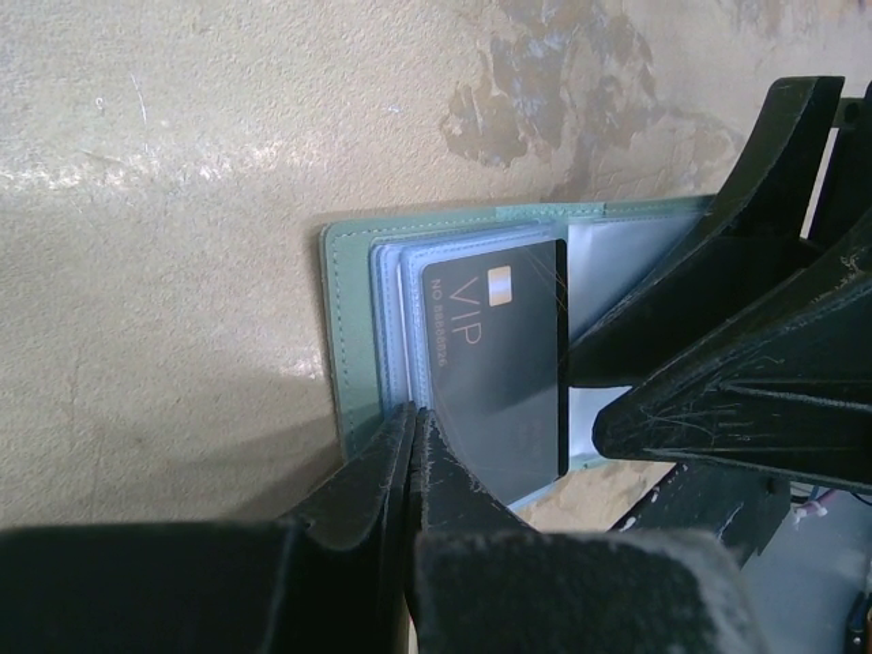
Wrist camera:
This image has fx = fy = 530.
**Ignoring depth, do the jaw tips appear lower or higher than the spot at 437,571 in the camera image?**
higher

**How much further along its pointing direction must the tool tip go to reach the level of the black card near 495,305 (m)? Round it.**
0.03

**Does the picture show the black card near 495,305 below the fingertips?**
no

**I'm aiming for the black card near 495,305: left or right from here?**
right

